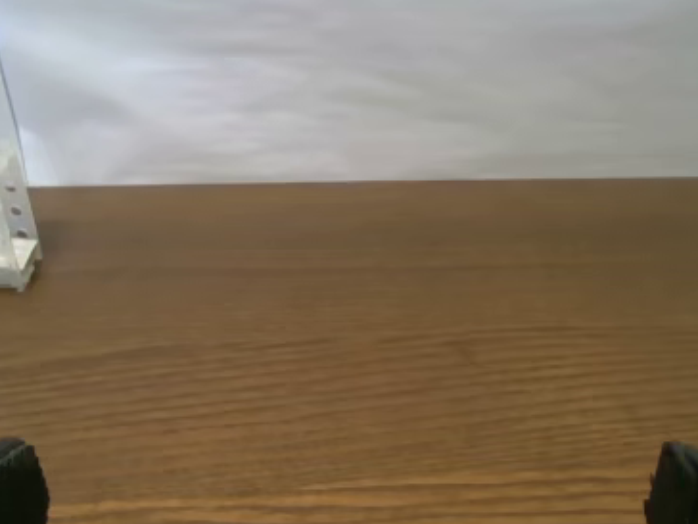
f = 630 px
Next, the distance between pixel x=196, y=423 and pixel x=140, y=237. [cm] about 23 cm
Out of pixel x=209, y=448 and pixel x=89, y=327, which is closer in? pixel x=209, y=448
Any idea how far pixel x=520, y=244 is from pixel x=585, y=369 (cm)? about 16 cm
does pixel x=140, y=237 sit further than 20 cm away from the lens yes
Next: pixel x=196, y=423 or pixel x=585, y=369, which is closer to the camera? pixel x=196, y=423
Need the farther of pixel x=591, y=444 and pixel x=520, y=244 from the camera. pixel x=520, y=244
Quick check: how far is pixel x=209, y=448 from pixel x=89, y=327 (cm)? about 14 cm
